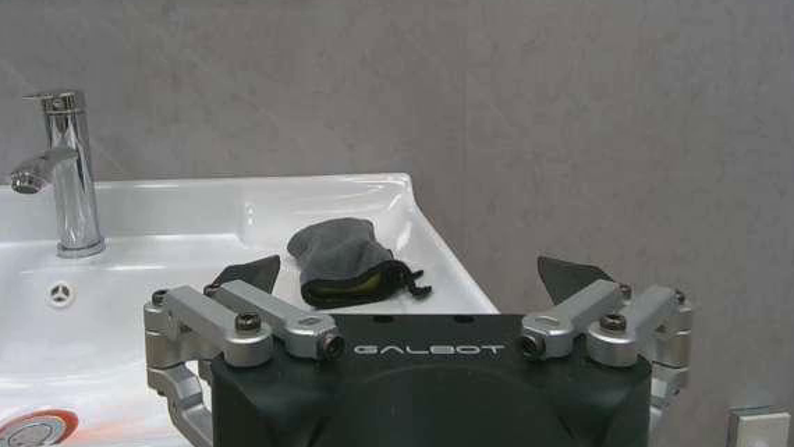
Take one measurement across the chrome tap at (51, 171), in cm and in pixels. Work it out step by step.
Physical size ≈ 19.1 cm
Opposite edges: (41, 94), (63, 256)
Size in pixels = √((63 - 41)² + (256 - 94)²) = 163 px
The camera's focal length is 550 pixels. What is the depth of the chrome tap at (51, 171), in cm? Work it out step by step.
Distance = focal length · physical size / size in pixels = 550 · 19.1 / 163 = 64.4 cm
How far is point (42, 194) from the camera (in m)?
0.67
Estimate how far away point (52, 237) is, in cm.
66.7
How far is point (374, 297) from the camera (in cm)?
50.0
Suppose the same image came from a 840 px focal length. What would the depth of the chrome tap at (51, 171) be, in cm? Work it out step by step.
Distance = focal length · physical size / size in pixels = 840 · 19.1 / 163 = 98.4 cm
